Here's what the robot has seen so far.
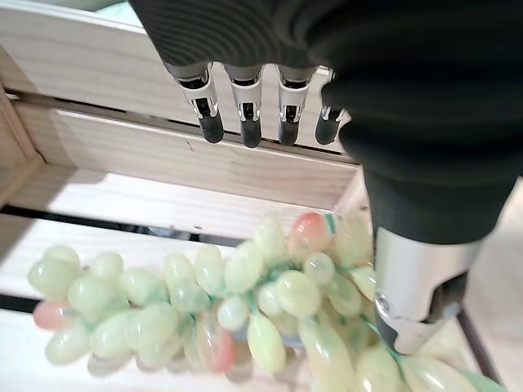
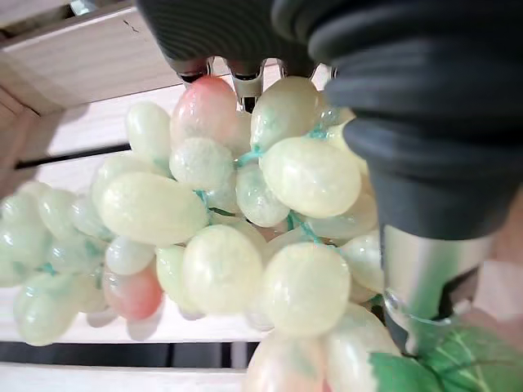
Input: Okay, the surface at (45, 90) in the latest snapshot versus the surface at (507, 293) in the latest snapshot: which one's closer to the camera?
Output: The surface at (507, 293) in the latest snapshot
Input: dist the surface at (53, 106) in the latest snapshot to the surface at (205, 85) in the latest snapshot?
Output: 255 millimeters
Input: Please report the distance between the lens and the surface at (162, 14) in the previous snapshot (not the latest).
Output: 65 millimeters
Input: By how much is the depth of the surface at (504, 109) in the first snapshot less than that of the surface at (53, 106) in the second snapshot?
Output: 220 millimeters
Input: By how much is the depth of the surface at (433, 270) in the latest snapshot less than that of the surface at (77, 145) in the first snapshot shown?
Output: 195 millimeters
